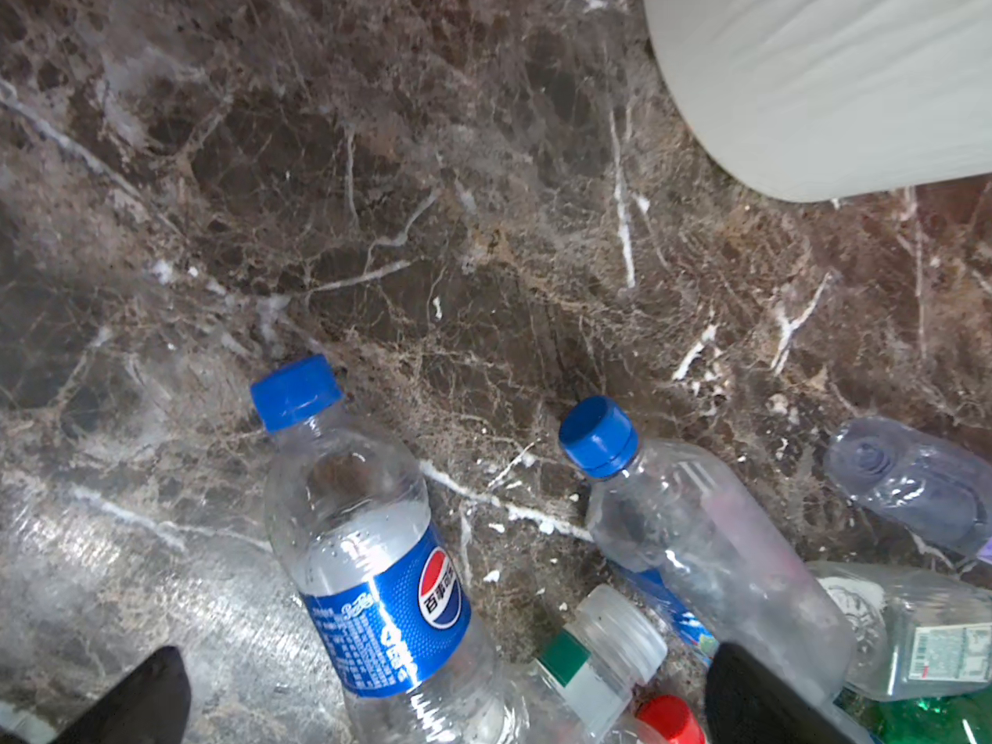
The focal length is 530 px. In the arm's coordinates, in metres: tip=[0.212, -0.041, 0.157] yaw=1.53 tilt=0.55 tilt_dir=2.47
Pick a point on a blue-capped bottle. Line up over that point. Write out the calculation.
Blue-capped bottle: pixel (355, 539)
Where the gripper would land: (345, 522)
Gap right in the picture ≈ 0.003 m
Gap up in the picture ≈ -0.006 m
Picture right, in the arm's axes = (cos(yaw), sin(yaw)) = (cos(1.53), sin(1.53)) = (0.041, 0.999)
Picture up, in the arm's axes = (-sin(yaw), cos(yaw)) = (-0.999, 0.041)
Move = gap right * picture right + gap up * picture up = 0.003 * (0.041, 0.999) + (-0.006) * (-0.999, 0.041) = (0.006, 0.003) m
Target = tip + move = (0.212, -0.041) + (0.006, 0.003) = (0.218, -0.038) m
Distance to move = sqrt(0.006^2 + 0.003^2) = 0.007 m
Already lined up (within 0.02 m)? 0.007 < 0.02, so yes
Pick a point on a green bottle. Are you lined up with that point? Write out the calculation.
Green bottle: pixel (950, 738)
Where the gripper would land: (345, 522)
Gap right in the picture ≈ 0.355 m
Gap up in the picture ≈ -0.158 m
Picture right, in the arm's axes = (cos(yaw), sin(yaw)) = (cos(1.53), sin(1.53)) = (0.041, 0.999)
Picture up, in the arm's axes = (-sin(yaw), cos(yaw)) = (-0.999, 0.041)
Move = gap right * picture right + gap up * picture up = 0.355 * (0.041, 0.999) + (-0.158) * (-0.999, 0.041) = (0.172, 0.348) m
Target = tip + move = (0.212, -0.041) + (0.172, 0.348) = (0.384, 0.307) m
Distance to move = sqrt(0.172^2 + 0.348^2) = 0.388 m
Lined up (within 0.02 m)? 0.388 >= 0.02, so no
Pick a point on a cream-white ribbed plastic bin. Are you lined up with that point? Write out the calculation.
Cream-white ribbed plastic bin: pixel (876, 53)
Where the gripper would land: (345, 522)
Gap right in the picture ≈ 0.189 m
Gap up in the picture ≈ 0.157 m
Picture right, in the arm's axes = (cos(yaw), sin(yaw)) = (cos(1.53), sin(1.53)) = (0.041, 0.999)
Picture up, in the arm's axes = (-sin(yaw), cos(yaw)) = (-0.999, 0.041)
Move = gap right * picture right + gap up * picture up = 0.189 * (0.041, 0.999) + 0.157 * (-0.999, 0.041) = (-0.149, 0.195) m
Target = tip + move = (0.212, -0.041) + (-0.149, 0.195) = (0.063, 0.154) m
Distance to move = sqrt((-0.149)^2 + 0.195^2) = 0.245 m
Lined up (within 0.02 m)? 0.245 >= 0.02, so no
